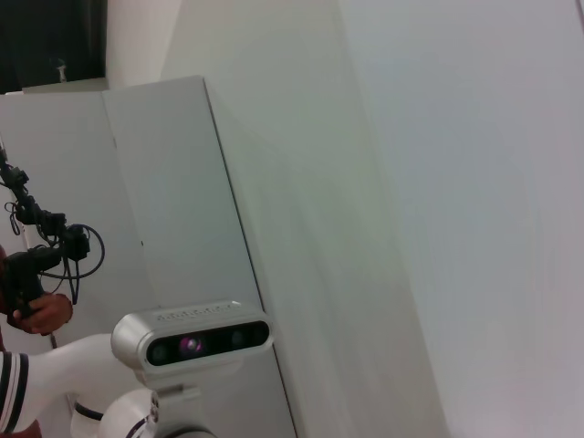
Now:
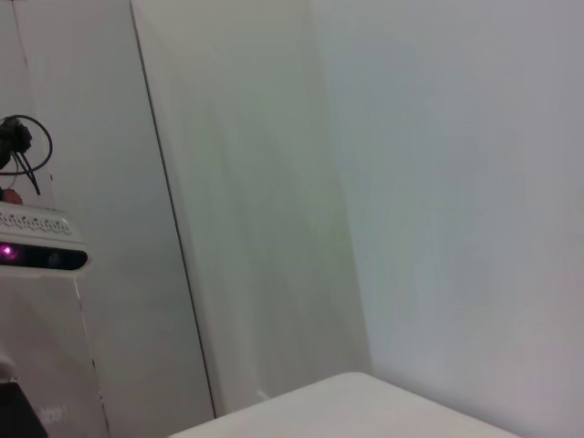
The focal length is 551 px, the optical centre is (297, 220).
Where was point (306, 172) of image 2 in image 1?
[372, 236]
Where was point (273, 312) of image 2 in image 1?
[352, 366]
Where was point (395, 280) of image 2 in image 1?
[462, 352]
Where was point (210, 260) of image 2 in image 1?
[289, 314]
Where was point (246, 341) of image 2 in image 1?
[329, 393]
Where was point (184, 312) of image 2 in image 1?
[268, 362]
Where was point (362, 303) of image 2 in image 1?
[434, 371]
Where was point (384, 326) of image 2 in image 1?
[456, 394]
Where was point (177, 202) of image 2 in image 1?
[255, 258]
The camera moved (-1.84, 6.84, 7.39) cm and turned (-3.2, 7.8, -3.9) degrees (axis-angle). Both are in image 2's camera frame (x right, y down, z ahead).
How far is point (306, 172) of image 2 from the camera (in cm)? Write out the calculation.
Match in image 1: (372, 236)
Lens distortion: small
Corrected for the turn = (372, 236) rotated by (3.2, -7.8, 3.9) degrees = (296, 208)
Disparity in y = 208 - 172 = 36 px
Pixels from centre = 208 - 220 = -12 px
Depth = (focal length × move down - pixels from centre × move ahead) / disparity = (551 × 6.84 - (-12) × 7.39) / 36 = (3768.84 - (-88.68)) / 36 = 3857.52 / 36 = 107.2 cm
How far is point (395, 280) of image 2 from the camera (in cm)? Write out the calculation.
Match in image 1: (462, 352)
Lens distortion: small
Corrected for the turn = (462, 352) rotated by (3.2, -7.8, 3.9) degrees = (374, 324)
Disparity in y = 324 - 280 = 44 px
Pixels from centre = 324 - 220 = 104 px
Depth = (focal length × move down - pixels from centre × move ahead) / disparity = (551 × 6.84 - 104 × 7.39) / 44 = (3768.84 - 768.56) / 44 = 3000.28 / 44 = 68.2 cm
